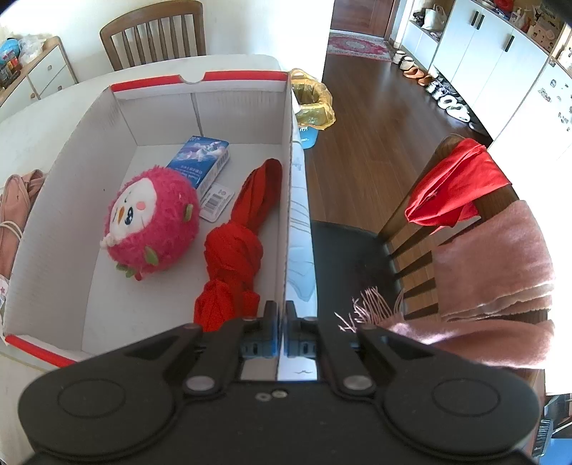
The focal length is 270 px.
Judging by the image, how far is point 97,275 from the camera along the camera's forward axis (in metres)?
0.203

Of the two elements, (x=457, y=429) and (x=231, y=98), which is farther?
(x=231, y=98)

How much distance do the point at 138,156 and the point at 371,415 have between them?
13.75 inches

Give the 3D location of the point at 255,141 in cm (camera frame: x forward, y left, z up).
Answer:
(29.0, 4.3, 12.5)

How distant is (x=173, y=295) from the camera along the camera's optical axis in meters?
0.206

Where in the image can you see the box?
(285,201)

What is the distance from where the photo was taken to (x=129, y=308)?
0.633 ft

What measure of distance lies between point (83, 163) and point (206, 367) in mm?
249

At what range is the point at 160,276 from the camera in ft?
0.712

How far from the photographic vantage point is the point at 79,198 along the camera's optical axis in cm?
19.4

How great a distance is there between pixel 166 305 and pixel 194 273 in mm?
40

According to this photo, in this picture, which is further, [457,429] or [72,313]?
[72,313]

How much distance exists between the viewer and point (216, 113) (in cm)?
25.6

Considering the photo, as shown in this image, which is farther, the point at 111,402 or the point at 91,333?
the point at 91,333

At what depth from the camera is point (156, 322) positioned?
0.607 feet

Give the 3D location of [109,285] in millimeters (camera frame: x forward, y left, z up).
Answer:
(199, 165, -34)

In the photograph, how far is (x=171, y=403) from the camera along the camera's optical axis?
48mm

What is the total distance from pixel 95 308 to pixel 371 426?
0.812 feet
